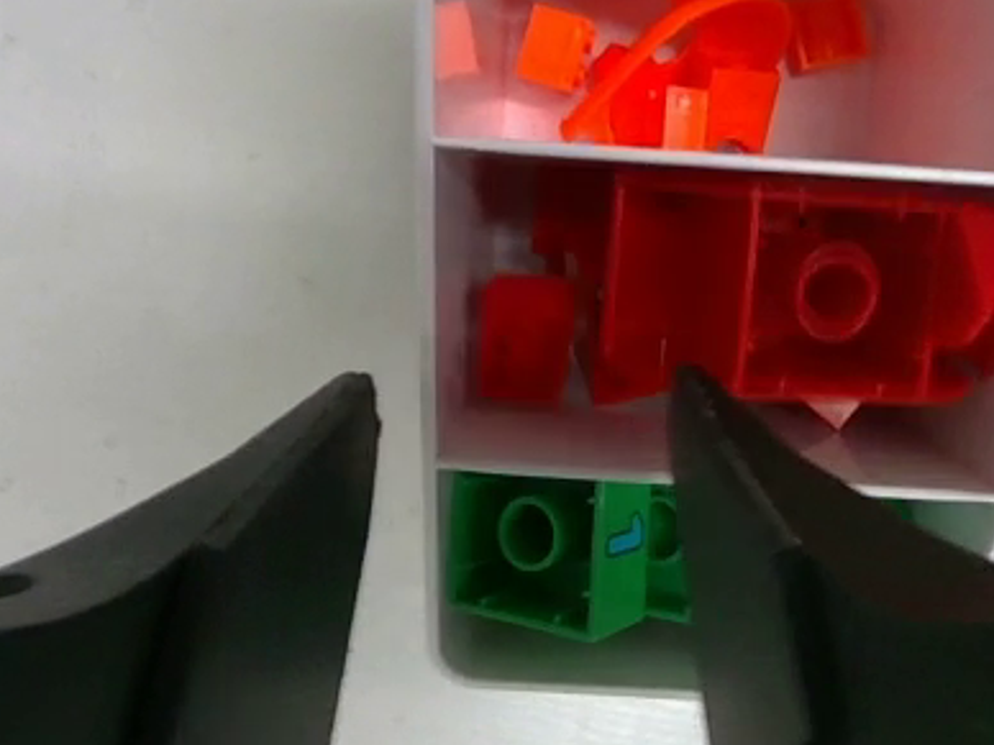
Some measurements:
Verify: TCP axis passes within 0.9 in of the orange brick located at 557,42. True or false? True
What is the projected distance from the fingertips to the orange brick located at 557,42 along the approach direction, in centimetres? 9.5 cm in the pointing direction.
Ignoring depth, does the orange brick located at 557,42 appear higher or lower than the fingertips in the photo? In the photo, the orange brick located at 557,42 appears higher than the fingertips.
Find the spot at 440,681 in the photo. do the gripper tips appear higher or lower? In the photo, the gripper tips appear higher than the spot at 440,681.
